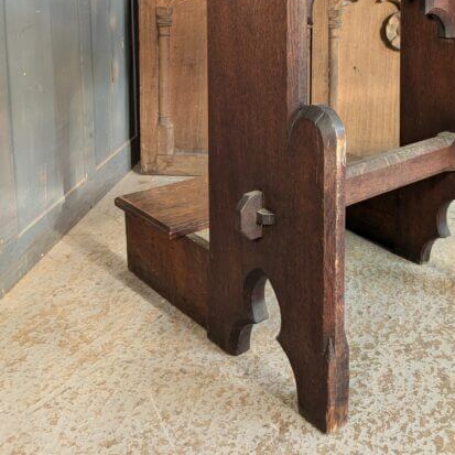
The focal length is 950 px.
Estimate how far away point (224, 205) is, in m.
1.64
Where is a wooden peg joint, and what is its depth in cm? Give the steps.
Position in the image: (253, 215)
Endpoints: (252, 239), (253, 191)
Span in pixels = √((253 − 252)² + (239 − 191)²) = 48 px
Physical span ≈ 7.9 cm
Depth = focal length × physical span ÷ span in pixels = 950 × 7.9 ÷ 48 = 156.4 cm
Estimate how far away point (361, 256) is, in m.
2.07
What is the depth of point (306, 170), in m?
1.46
